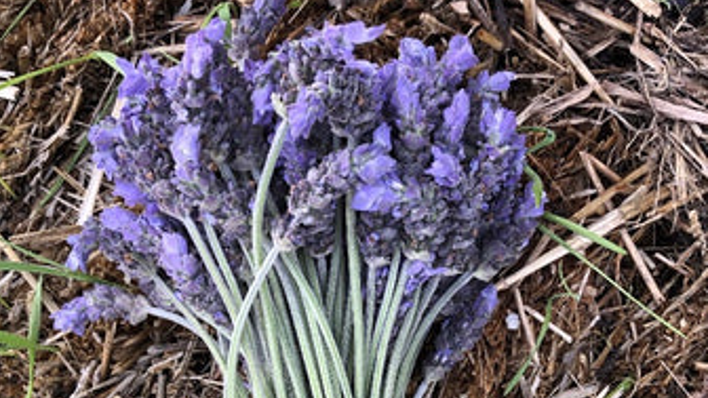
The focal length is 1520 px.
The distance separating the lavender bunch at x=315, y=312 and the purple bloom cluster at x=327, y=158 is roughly 4.9 cm.
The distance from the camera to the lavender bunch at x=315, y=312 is 47.9 cm.
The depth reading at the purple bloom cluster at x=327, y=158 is 46.8 cm.
